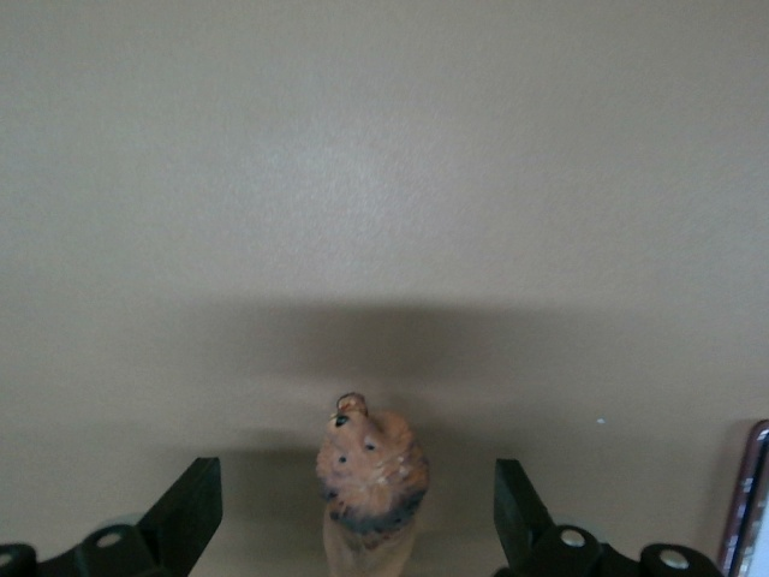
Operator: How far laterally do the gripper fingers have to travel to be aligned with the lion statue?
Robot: Right 5 millimetres
